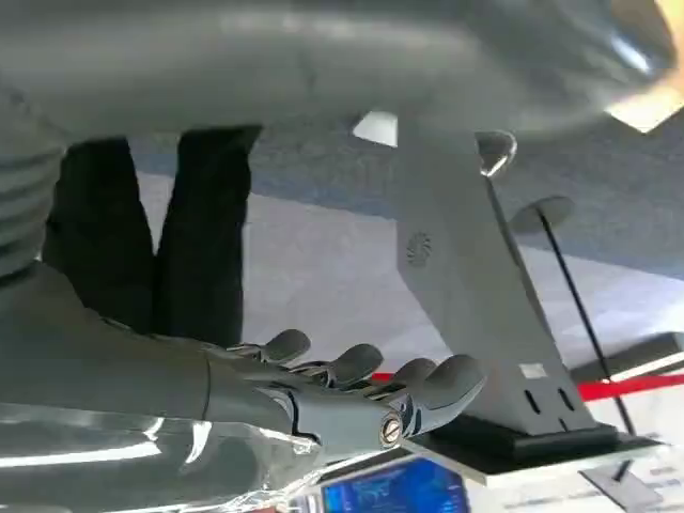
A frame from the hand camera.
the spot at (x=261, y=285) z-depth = 2.299 m.
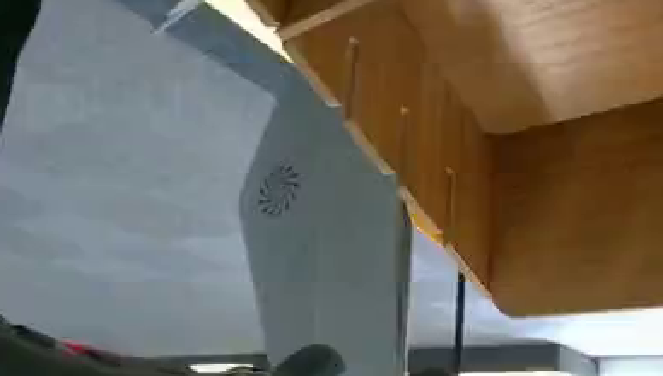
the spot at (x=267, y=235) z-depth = 1.248 m.
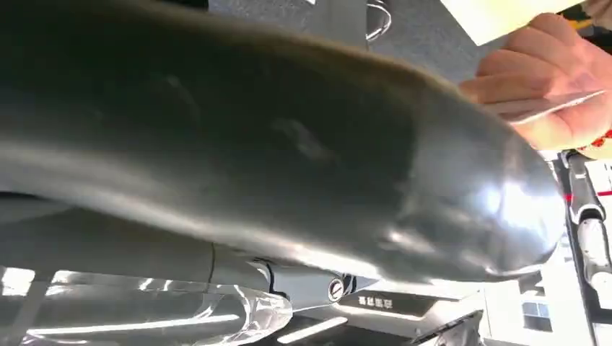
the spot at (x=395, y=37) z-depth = 1.805 m.
